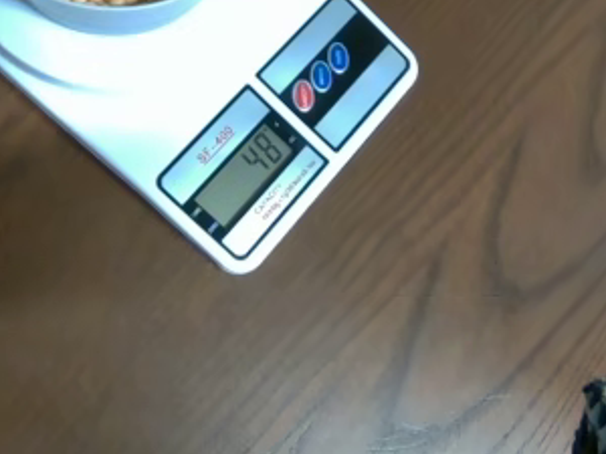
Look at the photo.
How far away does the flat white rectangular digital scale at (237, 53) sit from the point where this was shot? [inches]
around 12.4 inches
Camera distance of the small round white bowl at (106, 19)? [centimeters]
around 25.4 centimeters
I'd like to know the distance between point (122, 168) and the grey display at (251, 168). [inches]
around 2.4 inches
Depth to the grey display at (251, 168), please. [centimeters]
around 31.1 centimeters
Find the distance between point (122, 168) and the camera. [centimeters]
around 29.3 centimeters
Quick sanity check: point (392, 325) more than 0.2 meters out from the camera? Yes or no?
yes
